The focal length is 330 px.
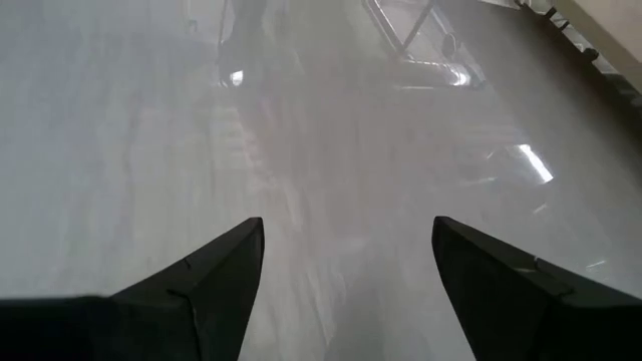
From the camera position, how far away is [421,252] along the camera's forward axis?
143mm

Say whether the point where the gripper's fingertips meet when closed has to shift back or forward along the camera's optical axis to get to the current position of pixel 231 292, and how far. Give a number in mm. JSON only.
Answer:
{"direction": "back", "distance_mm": 33}

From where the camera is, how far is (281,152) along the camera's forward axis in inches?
5.96

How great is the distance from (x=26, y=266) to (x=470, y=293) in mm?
131

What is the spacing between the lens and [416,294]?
5.19 inches

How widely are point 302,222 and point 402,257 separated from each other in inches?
1.80

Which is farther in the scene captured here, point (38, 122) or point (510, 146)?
point (510, 146)

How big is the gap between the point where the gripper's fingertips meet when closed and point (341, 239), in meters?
0.027

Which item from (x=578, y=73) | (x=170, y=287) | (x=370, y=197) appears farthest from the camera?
(x=578, y=73)

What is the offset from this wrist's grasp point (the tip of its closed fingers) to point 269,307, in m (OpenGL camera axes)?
(-0.029, -0.025, -0.004)

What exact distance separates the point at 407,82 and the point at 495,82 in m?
0.083

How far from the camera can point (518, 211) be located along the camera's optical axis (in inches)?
6.92

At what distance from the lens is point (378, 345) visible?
117 millimetres

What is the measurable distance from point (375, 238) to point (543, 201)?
0.376 feet

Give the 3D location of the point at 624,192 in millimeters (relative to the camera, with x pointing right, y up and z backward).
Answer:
(202, -7, -215)

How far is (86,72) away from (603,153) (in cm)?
32.4

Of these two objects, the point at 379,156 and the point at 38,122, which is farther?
the point at 379,156

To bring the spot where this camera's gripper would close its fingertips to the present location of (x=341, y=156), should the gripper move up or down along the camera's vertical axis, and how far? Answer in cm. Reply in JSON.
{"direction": "up", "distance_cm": 3.0}

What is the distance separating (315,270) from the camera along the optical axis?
125 mm

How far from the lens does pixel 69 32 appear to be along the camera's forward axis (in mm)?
154

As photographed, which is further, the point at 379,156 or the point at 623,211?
the point at 623,211

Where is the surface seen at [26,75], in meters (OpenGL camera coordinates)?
(-0.123, 0.044, -0.135)

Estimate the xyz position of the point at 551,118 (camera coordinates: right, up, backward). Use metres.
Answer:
(0.171, 0.046, -0.240)

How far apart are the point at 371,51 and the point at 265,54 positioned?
0.076 metres

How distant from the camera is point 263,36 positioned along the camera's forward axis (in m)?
0.195

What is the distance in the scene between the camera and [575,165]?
0.215 metres

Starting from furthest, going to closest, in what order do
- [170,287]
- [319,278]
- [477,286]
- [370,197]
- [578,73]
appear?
1. [578,73]
2. [370,197]
3. [319,278]
4. [477,286]
5. [170,287]
